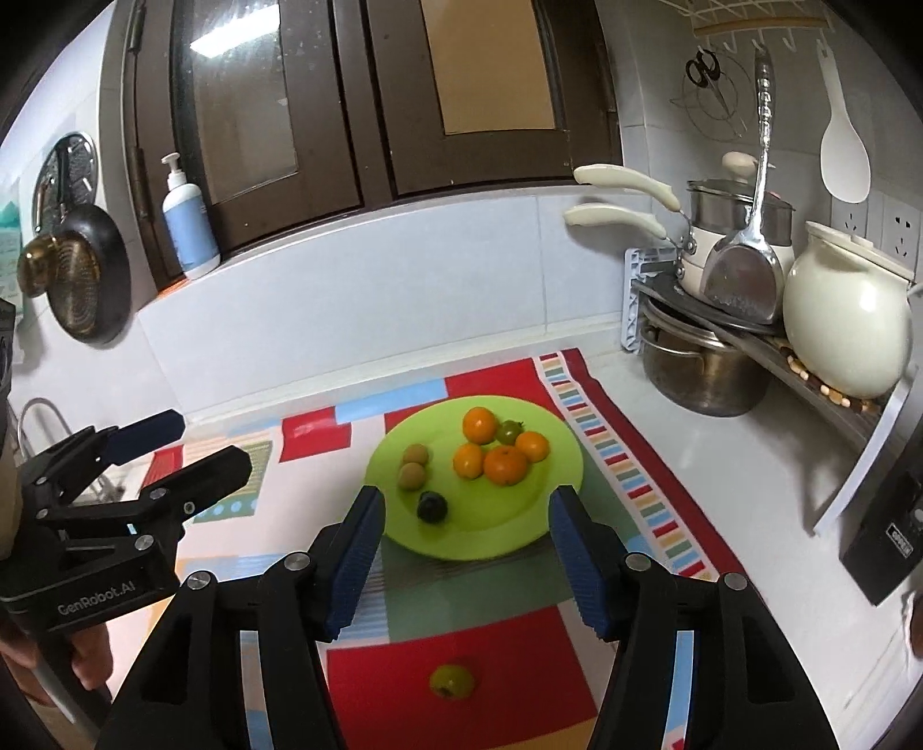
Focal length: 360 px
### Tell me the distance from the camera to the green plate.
Roughly 30 cm.

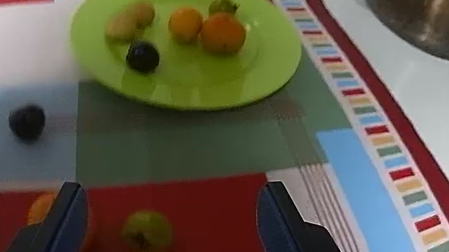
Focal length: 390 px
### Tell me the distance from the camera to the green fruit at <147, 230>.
Roughly 20 cm.

